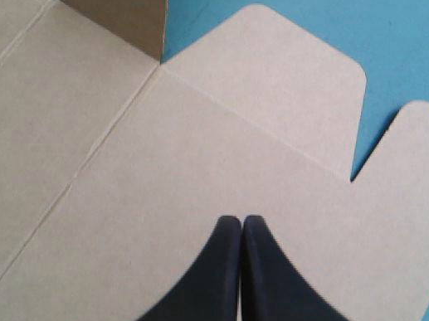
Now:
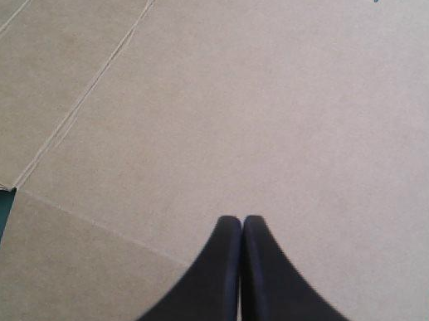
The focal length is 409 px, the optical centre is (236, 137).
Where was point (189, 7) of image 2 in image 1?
[142, 159]
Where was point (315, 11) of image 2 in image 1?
[283, 184]
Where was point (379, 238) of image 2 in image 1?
out of view
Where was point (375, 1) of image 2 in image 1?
[351, 180]
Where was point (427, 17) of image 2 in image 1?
[401, 210]
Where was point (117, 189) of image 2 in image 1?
out of view
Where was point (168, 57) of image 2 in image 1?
[106, 230]
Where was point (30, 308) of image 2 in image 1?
out of view
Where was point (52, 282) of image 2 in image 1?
out of view
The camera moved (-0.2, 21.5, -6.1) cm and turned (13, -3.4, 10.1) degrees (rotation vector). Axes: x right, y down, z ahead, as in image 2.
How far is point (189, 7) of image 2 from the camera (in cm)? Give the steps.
Same point in image 1: (142, 159)
Lens distortion: small
With the camera's turn undone = (142, 159) rotated by (-13, 3.4, -10.1) degrees = (178, 268)
Parallax in y = 268 − 7 = 261 px
Pixels from centre = 268 − 137 = 131 px
Depth = (focal length × move down − pixels from centre × move ahead) / parallax = (409 × 21.5 − 131 × (-6.1)) / 261 = (8793.5 − (-799.1)) / 261 = 9592.6 / 261 = 36.8 cm
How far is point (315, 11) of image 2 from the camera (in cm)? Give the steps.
Same point in image 1: (283, 184)
Lens distortion: small
With the camera's turn undone = (283, 184) rotated by (-13, 3.4, -10.1) degrees = (327, 271)
Parallax in y = 271 − 11 = 260 px
Pixels from centre = 271 − 137 = 134 px
Depth = (focal length × move down − pixels from centre × move ahead) / parallax = (409 × 21.5 − 134 × (-6.1)) / 260 = (8793.5 − (-817.4)) / 260 = 9610.9 / 260 = 37.0 cm
